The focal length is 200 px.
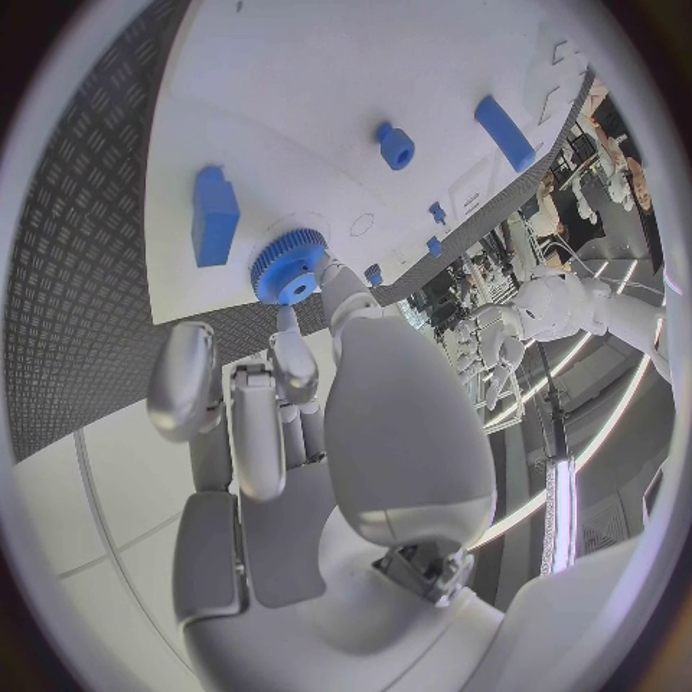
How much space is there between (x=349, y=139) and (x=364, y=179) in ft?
0.109

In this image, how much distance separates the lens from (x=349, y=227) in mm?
140

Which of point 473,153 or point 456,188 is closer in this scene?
point 473,153

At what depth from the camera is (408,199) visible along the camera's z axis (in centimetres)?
14.4

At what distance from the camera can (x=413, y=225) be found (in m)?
0.196

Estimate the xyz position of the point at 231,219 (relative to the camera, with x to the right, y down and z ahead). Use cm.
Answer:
(-3.5, -3.2, 5.2)

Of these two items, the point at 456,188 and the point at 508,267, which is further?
the point at 508,267

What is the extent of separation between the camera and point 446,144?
0.095 metres

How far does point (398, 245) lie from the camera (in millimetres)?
228

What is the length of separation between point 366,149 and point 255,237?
0.070 metres

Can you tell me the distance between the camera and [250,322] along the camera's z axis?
0.198m

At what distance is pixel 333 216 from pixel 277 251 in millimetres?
42

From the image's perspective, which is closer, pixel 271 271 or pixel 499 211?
pixel 271 271

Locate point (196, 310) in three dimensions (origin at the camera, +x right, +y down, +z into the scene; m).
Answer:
(-0.103, -0.021, 0.119)

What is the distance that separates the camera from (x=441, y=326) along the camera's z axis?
180.9 cm

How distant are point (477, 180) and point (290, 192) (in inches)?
8.06

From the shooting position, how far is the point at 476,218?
11.88 inches
